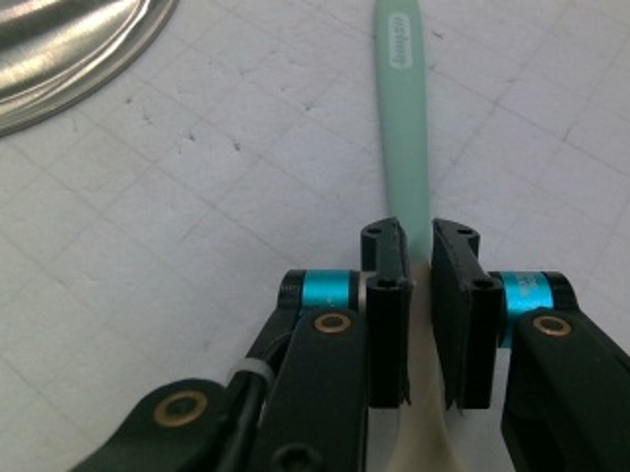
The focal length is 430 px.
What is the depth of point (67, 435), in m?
0.097
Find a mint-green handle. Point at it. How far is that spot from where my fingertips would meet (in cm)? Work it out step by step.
Where the fingertips would meet: at (410, 264), depth ~ 11.4 cm
Mint-green handle: at (400, 63), depth ~ 13.7 cm
Ahead = object depth - fingertip depth = 13.7 - 11.4 = 2.3 cm
Right of the fingertips ~ -0.1 cm
Down from the fingertips ~ -6.3 cm
Straight-line distance = sqrt(ahead**2 + right**2 + down**2) = sqrt(2.3**2 + (-0.1)**2 + (-6.3)**2) = 6.7 cm
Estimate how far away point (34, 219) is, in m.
0.117
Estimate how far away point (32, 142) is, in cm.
12.6
